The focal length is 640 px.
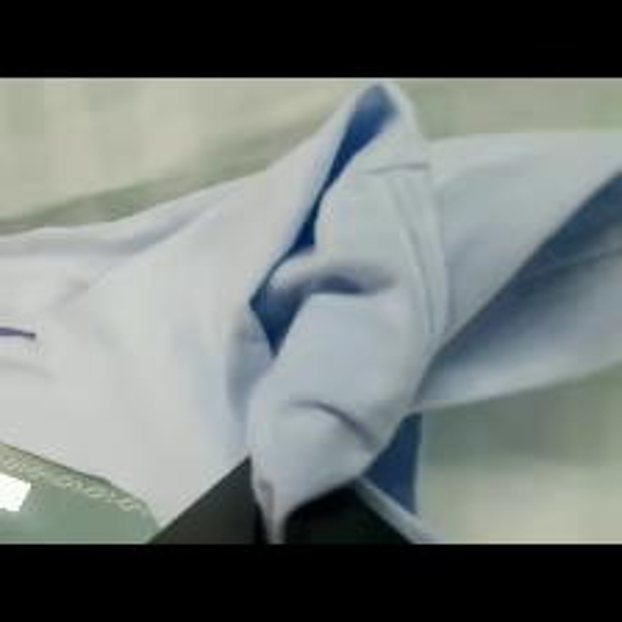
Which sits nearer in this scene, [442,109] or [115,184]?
[442,109]

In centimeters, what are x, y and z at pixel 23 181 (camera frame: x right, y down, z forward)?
(-15.1, -10.1, 38.9)

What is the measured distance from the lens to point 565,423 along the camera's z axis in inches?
8.38

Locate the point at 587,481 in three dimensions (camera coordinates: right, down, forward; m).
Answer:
(0.105, 0.045, 0.212)

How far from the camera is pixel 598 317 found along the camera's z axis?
192 mm

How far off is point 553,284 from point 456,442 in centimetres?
7.3

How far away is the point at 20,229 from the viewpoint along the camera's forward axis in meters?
0.395

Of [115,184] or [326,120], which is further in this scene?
[115,184]

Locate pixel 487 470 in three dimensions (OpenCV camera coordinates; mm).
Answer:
(80, 46, 235)

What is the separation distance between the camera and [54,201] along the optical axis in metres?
0.376

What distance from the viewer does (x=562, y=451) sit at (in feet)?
0.707

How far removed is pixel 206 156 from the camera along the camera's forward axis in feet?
0.954

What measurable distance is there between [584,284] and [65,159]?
0.934ft

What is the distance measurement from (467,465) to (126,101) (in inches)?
9.28

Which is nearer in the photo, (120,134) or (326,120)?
(326,120)

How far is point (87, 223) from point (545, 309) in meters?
0.255

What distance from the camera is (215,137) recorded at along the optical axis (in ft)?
0.936

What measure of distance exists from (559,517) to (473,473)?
0.032 meters

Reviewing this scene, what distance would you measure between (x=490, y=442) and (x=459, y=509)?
0.031m

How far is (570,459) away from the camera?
214 mm

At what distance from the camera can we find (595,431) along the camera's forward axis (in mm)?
207
